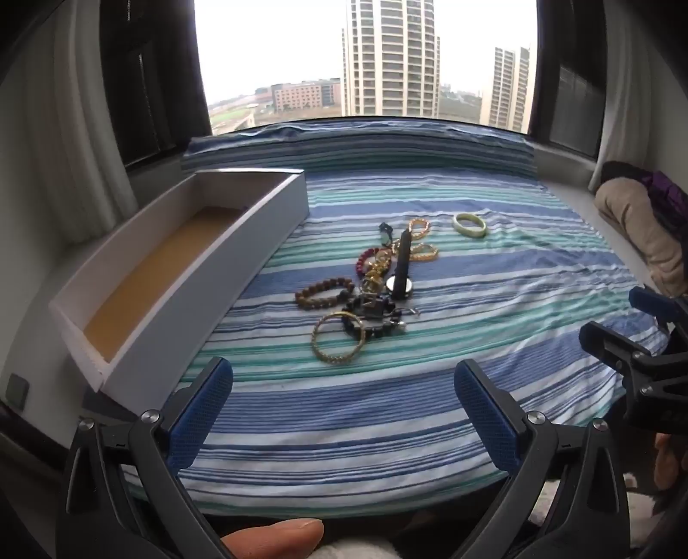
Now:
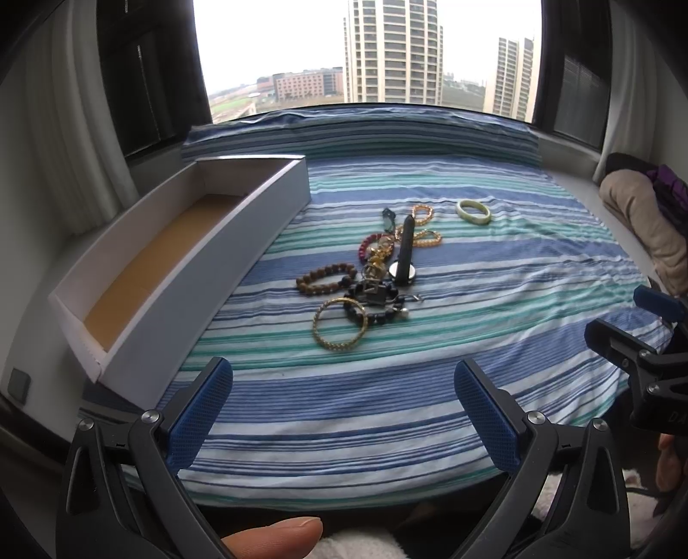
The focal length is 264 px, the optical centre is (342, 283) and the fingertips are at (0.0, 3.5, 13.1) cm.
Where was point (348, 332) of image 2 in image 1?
[346, 346]
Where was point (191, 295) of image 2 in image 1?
[191, 308]
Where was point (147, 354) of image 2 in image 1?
[148, 365]
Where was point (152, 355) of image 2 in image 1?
[153, 366]
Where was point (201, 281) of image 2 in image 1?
[202, 294]
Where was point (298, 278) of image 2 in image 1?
[297, 292]
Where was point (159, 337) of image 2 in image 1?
[160, 349]
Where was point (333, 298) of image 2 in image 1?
[331, 312]
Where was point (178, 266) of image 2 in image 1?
[179, 280]
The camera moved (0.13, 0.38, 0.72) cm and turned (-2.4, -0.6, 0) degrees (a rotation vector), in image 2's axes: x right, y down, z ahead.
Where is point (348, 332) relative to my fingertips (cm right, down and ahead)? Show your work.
Match in image 1: (346, 346)
Lens distortion: small
Corrected for the turn = (346, 346) rotated by (2.4, 0.6, 0) degrees = (349, 334)
Disparity in y = 334 - 332 = 2 px, too small to triangulate
Depth ≈ 31.0 cm
Right of the camera = (x - centre x) × depth / focal length = (348 - 342) × 31.0 / 264 = 0.7 cm
Down from the camera = (y - centre y) × depth / focal length = (332 - 283) × 31.0 / 264 = 5.8 cm
From the fingertips = (right, down, depth) - fingertips = (0.7, 5.8, 31.0) - (0.0, 3.5, 13.1) = (0.7, 2.3, 17.9) cm
Is that point where the fingertips would close? no
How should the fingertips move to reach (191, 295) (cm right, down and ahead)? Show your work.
Match in image 1: (191, 308)
Lens distortion: too large to triangulate
Depth ≈ 28.3 cm
Right of the camera ≈ -18.4 cm
Down from the camera ≈ 1.5 cm
From the fingertips = (right, down, depth) - fingertips = (-18.4, 1.5, 28.3) - (0.0, 3.5, 13.1) = (-18.4, -2.0, 15.2) cm
Is that point where the fingertips would close? no
